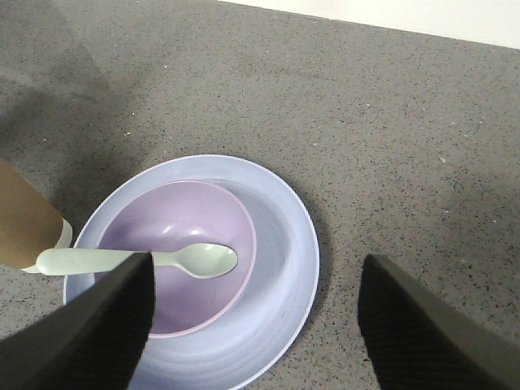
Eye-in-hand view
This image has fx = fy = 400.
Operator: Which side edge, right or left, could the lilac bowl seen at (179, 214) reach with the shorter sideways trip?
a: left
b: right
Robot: a
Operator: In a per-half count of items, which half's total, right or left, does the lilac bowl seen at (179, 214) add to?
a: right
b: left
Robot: b
